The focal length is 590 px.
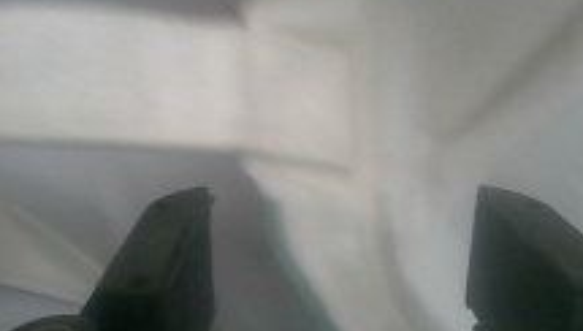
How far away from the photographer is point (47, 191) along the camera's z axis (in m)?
0.183

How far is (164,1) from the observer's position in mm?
205

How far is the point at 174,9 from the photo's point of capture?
0.668ft

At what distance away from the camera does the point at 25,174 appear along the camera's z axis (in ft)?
0.602

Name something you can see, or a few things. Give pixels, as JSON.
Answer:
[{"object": "bag", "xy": [532, 52]}]
